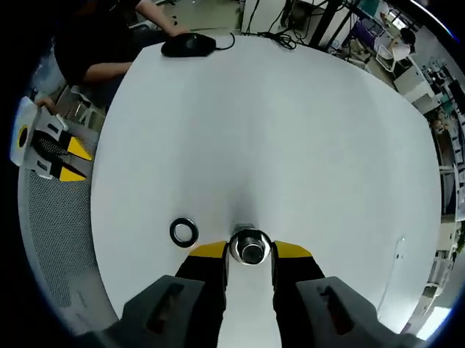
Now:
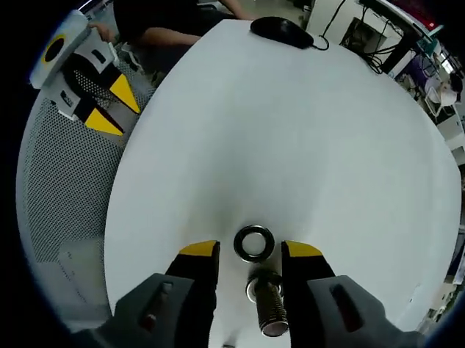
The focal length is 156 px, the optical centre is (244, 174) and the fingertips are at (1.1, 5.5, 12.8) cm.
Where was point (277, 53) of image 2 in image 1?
[188, 68]
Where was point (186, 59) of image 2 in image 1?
[117, 100]
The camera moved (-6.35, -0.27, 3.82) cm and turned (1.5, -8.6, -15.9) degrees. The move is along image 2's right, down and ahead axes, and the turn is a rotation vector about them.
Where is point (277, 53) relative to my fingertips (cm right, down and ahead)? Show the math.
Match in image 1: (188, 68)
Lens distortion: too large to triangulate
Depth by eye ~ 17.7 cm
Right of the camera ~ 4.9 cm
Down from the camera ~ -18.1 cm
From the fingertips = (right, down, depth) - fingertips = (4.9, -18.1, 17.7) - (1.1, 5.5, 12.8) = (3.8, -23.6, 4.9) cm
If I closed now, would that point be between the fingertips? no
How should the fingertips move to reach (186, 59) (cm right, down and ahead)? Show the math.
Match in image 1: (117, 100)
Lens distortion: too large to triangulate
Depth by eye ~ 17.9 cm
Right of the camera ~ -9.1 cm
Down from the camera ~ -17.8 cm
From the fingertips = (right, down, depth) - fingertips = (-9.1, -17.8, 17.9) - (1.1, 5.5, 12.8) = (-10.2, -23.3, 5.1) cm
If I closed now, would that point be between the fingertips? no
